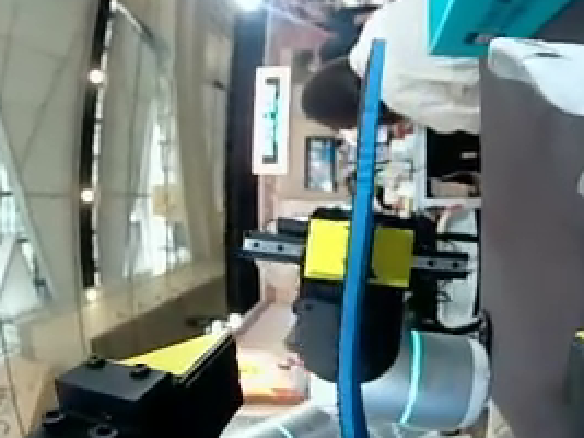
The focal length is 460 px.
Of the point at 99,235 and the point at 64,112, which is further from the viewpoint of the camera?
the point at 99,235

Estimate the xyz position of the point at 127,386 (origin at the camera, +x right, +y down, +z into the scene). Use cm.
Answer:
(-3.2, 3.1, 7.9)

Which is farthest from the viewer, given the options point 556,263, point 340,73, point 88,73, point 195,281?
point 195,281

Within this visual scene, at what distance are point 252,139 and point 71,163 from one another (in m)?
2.720

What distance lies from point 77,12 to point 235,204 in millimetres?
3747

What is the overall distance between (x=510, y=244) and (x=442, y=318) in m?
0.839

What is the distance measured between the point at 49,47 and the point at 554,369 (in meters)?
6.238

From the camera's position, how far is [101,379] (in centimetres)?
8.1

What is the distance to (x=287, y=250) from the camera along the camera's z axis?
278mm

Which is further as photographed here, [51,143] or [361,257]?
[51,143]

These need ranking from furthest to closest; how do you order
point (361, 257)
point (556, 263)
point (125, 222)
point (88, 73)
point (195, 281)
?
point (195, 281), point (125, 222), point (88, 73), point (556, 263), point (361, 257)

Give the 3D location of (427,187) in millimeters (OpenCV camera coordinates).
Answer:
(792, -183, 2614)

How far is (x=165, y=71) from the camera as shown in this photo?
642.2 centimetres

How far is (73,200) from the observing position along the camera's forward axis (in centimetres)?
570.8

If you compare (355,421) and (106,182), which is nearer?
(355,421)

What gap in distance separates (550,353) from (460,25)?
0.461 meters

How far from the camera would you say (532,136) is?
1.945 feet

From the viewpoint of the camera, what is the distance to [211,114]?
22.056ft

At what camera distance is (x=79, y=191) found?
5833 mm

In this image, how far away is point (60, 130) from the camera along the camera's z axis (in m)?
5.448

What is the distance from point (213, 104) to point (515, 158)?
20.944 ft

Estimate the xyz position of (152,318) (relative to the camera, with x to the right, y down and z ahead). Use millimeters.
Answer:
(-2215, 1539, 6837)

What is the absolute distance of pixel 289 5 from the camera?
19.426 ft
